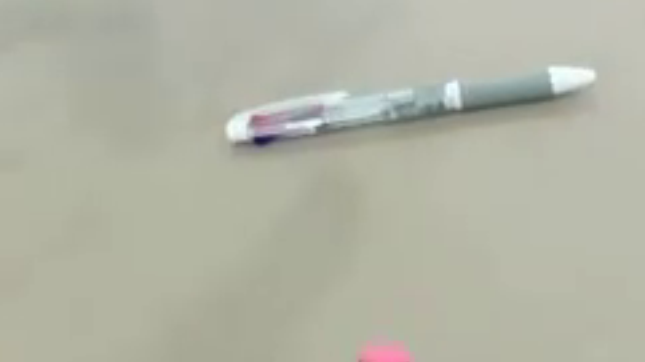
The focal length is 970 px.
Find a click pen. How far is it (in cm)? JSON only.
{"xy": [405, 105], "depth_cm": 35.3}
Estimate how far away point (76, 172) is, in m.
0.40
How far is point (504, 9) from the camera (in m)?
0.38
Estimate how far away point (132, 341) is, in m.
0.33
